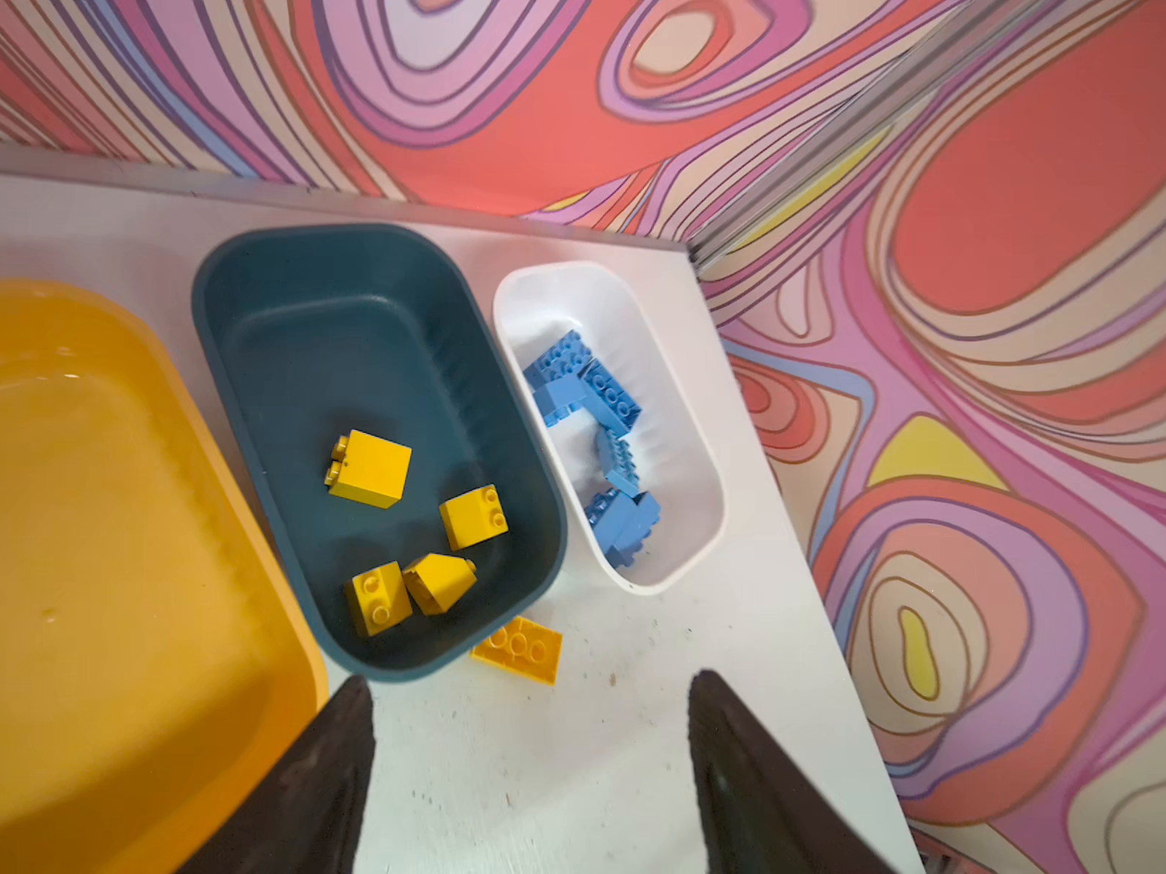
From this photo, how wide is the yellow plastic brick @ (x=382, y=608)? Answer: Just about 31mm.
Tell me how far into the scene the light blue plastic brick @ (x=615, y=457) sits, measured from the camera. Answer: It's roughly 405mm from the lens.
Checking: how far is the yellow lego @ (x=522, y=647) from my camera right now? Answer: 327mm from the camera.
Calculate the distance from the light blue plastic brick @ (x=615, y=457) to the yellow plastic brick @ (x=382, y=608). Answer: approx 216mm
